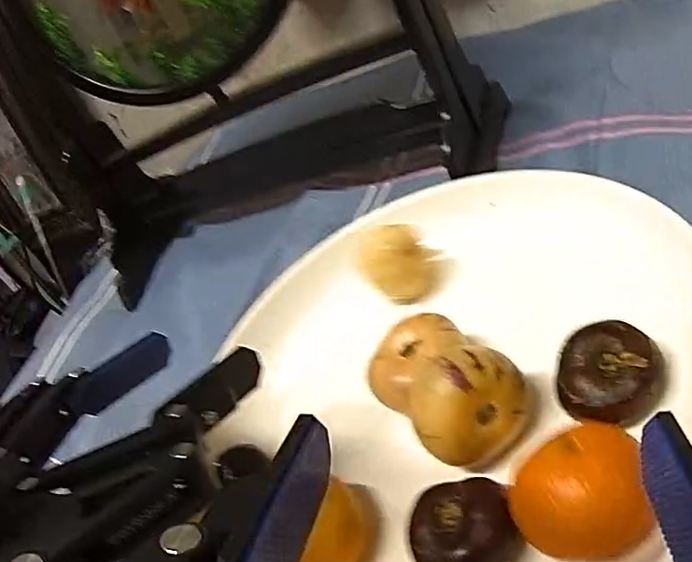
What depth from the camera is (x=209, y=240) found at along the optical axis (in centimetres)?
50.0

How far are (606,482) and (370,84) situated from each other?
48.0cm

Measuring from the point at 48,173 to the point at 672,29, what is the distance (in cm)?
157.0

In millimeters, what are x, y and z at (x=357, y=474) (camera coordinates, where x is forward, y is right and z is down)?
(244, 2, 85)

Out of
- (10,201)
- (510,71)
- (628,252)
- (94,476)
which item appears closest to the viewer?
(94,476)

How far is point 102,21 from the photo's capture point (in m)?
0.385

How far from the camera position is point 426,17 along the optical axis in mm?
309

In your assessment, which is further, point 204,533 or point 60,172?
point 60,172

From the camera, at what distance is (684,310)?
7.43 inches

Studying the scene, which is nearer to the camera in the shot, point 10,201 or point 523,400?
point 523,400

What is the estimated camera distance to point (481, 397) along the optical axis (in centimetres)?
19.4

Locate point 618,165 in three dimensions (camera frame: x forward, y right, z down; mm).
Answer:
(280, 145, -63)

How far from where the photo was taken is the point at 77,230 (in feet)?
5.209

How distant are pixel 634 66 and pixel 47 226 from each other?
1.727m

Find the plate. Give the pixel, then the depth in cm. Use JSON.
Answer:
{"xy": [590, 218], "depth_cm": 24.7}

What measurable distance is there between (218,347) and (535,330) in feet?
0.700

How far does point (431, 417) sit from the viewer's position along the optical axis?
198 mm

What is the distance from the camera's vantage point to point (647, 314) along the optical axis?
8.11 inches

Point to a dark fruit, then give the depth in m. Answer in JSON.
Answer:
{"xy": [464, 531], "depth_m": 0.173}
